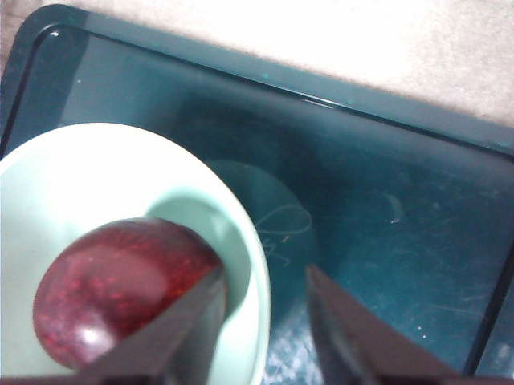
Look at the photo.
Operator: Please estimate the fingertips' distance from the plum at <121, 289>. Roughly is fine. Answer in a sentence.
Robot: The plum at <121, 289> lies roughly 0.05 m from the fingertips.
